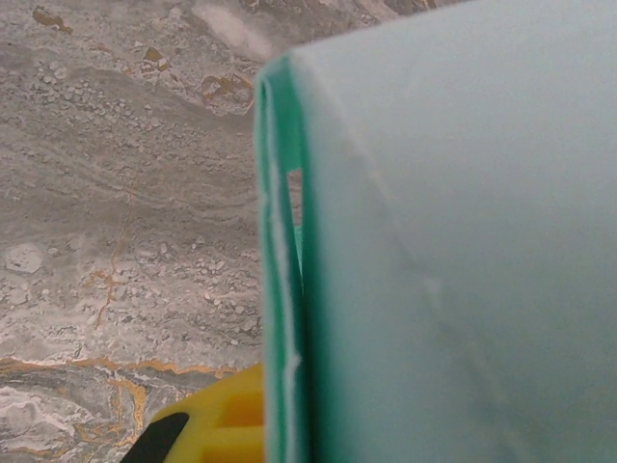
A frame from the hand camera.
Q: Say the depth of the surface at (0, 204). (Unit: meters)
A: 0.126 m
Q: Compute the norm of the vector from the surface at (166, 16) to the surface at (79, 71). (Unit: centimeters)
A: 3.8 cm
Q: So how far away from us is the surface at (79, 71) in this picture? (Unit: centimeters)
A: 13.3 cm
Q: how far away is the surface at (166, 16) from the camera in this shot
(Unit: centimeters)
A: 14.2 cm
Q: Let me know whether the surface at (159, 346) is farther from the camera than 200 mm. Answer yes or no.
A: no
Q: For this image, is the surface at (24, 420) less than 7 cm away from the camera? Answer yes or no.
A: no
